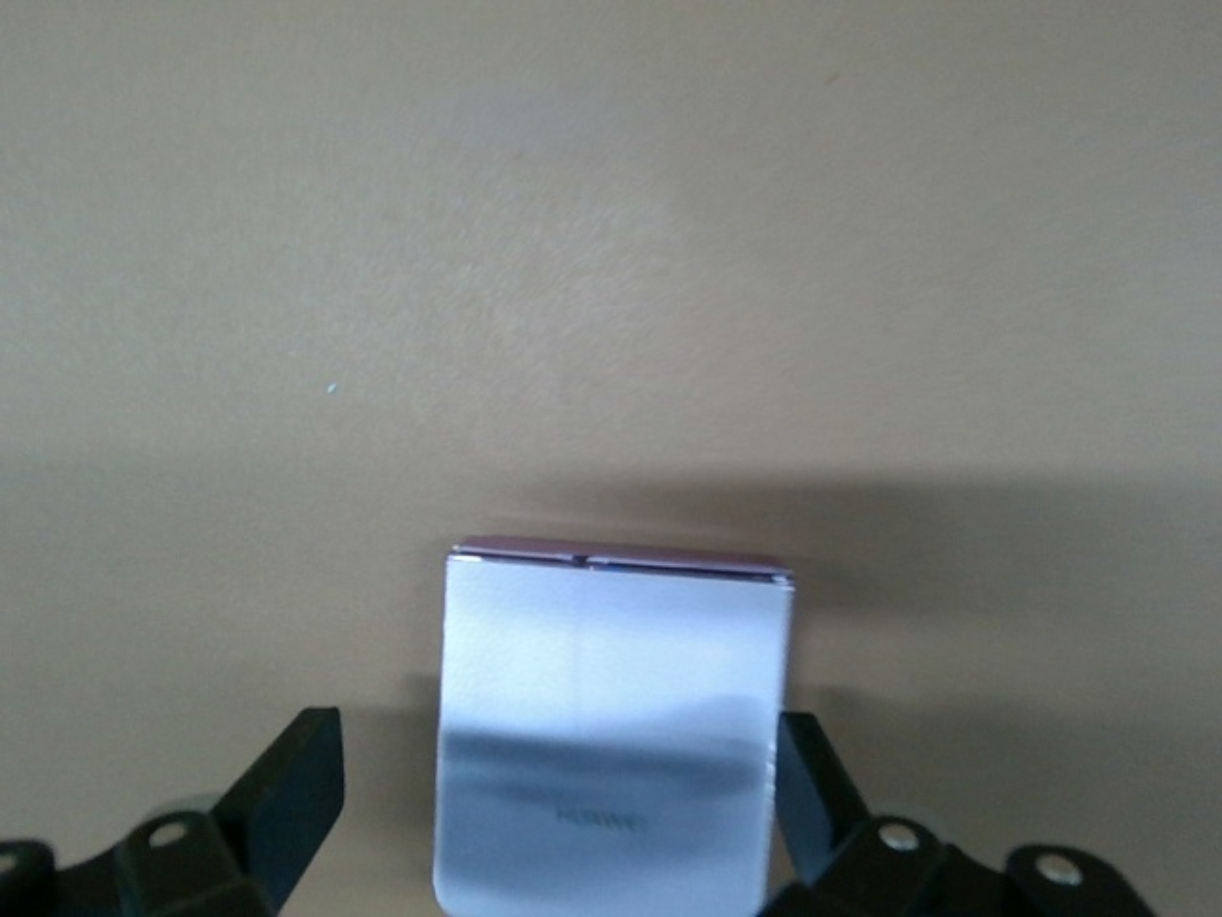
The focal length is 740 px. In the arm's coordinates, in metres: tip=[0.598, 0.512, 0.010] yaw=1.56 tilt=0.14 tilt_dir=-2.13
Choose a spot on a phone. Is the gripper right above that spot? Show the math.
Phone: pixel (613, 725)
Going straight down, the gripper lands at: (567, 730)
Gap right in the picture ≈ 0.010 m
Gap up in the picture ≈ 0.003 m
Picture right, in the arm's axes = (cos(yaw), sin(yaw)) = (cos(1.56), sin(1.56)) = (0.011, 1.000)
Picture up, in the arm's axes = (-sin(yaw), cos(yaw)) = (-1.000, 0.011)
Move = gap right * picture right + gap up * picture up = 0.010 * (0.011, 1.000) + 0.003 * (-1.000, 0.011) = (-0.003, 0.010) m
Target = tip + move = (0.598, 0.512) + (-0.003, 0.010) = (0.595, 0.522) m
Distance to move = sqrt((-0.003)^2 + 0.010^2) = 0.010 m
Lined up (within 0.02 m)? 0.010 < 0.02, so yes
